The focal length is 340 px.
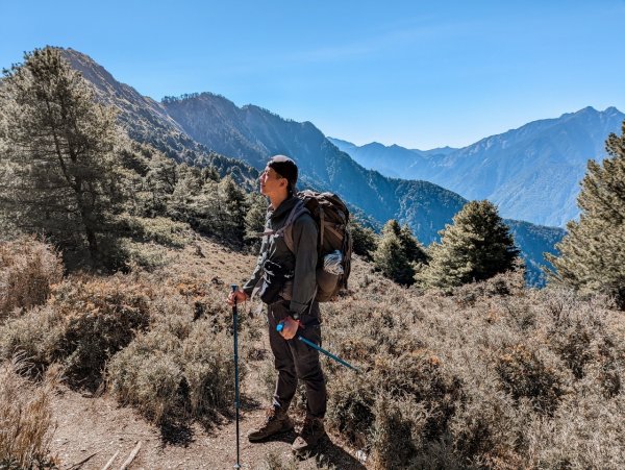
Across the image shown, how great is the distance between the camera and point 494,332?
5516 mm

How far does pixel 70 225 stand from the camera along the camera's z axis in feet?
47.0

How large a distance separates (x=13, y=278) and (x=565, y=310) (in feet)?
32.6

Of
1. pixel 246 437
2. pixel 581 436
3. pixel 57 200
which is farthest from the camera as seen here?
pixel 57 200

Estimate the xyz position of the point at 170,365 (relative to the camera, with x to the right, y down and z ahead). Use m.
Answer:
(-1.72, 1.57, 4.07)

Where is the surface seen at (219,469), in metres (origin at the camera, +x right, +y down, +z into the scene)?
(-0.89, 2.23, 3.20)

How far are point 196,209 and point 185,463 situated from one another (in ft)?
129

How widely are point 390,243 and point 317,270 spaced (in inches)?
1470

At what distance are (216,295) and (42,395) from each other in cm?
508

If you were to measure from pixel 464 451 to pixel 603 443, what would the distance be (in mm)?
1117

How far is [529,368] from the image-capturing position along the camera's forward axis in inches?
174

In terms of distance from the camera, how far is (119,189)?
619 inches

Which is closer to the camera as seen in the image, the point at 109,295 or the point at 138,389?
the point at 138,389

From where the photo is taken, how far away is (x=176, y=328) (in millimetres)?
5449

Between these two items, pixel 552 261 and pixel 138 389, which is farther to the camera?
pixel 552 261

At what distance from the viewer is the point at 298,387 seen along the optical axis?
13.8 feet

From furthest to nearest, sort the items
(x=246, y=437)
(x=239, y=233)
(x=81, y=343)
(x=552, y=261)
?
(x=239, y=233), (x=552, y=261), (x=81, y=343), (x=246, y=437)

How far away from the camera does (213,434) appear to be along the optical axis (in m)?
3.71

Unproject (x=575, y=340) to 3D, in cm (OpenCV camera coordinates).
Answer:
(402, 161, 514)

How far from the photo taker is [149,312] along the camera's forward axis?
5.81 m

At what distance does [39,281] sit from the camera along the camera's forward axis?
20.7ft

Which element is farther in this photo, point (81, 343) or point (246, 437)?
point (81, 343)

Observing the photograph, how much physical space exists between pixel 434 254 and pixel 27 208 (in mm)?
27423
